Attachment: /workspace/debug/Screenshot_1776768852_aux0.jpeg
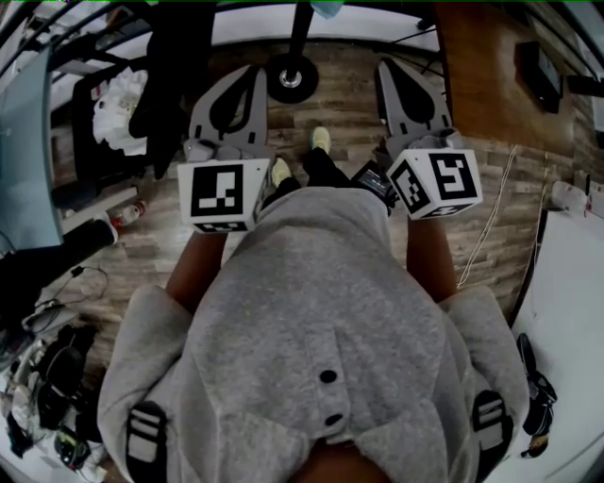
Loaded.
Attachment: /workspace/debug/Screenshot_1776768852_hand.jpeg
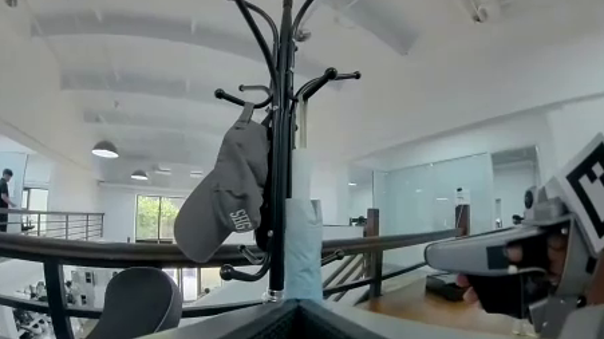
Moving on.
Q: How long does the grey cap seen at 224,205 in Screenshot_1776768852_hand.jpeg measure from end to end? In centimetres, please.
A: 25.3
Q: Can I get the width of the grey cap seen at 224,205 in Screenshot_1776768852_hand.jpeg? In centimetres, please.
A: 10.1
